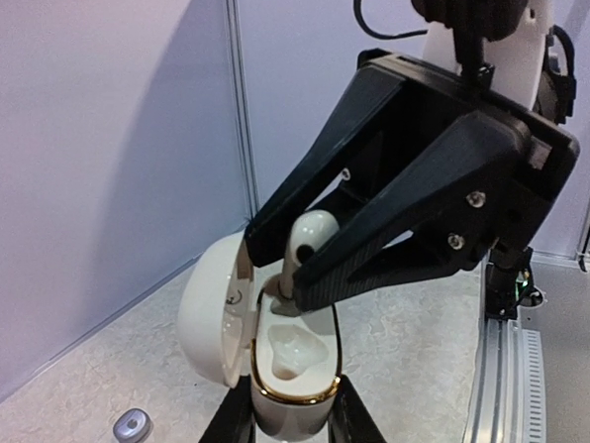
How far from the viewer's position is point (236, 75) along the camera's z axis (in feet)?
3.164

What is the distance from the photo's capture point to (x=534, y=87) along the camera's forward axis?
0.095 meters

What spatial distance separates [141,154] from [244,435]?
76.5 cm

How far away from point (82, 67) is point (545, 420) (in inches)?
40.29

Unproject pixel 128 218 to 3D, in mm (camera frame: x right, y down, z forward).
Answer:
(-383, -6, 712)

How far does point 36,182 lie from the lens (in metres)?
0.502

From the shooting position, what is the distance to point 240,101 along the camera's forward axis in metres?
0.999

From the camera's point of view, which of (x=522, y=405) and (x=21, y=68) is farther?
(x=21, y=68)

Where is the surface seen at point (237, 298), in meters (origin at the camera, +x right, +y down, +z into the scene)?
(-0.015, 0.020, 0.086)

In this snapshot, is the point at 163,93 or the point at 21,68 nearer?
the point at 21,68

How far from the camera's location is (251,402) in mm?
81

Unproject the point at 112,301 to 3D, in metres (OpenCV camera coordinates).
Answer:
(-0.422, 0.187, 0.688)

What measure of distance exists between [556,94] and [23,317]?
2.677 feet

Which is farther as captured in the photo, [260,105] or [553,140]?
[260,105]

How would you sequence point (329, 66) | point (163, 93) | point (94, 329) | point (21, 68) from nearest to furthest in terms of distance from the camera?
1. point (21, 68)
2. point (94, 329)
3. point (163, 93)
4. point (329, 66)

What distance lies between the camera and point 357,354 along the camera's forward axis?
1.779ft

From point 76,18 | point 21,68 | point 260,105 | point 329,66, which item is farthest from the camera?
point 260,105

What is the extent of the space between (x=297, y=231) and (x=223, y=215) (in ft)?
3.118

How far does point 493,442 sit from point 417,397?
13.9cm

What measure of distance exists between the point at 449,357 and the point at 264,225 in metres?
0.540

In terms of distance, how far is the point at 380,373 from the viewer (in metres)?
0.499

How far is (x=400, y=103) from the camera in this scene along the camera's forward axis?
0.112 m

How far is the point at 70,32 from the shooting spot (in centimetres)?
49.5
